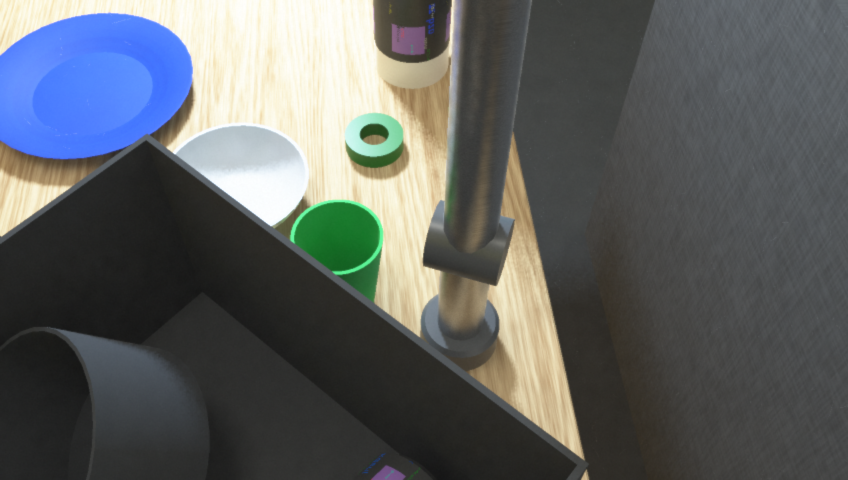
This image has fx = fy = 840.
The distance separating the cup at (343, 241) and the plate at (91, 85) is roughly 40.5 cm.
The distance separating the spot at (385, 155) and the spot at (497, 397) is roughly 43.1 cm.
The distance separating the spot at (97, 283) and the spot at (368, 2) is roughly 54.9 cm.
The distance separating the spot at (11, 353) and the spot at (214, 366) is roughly 18.8 cm.
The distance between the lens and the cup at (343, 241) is 77.4 cm.
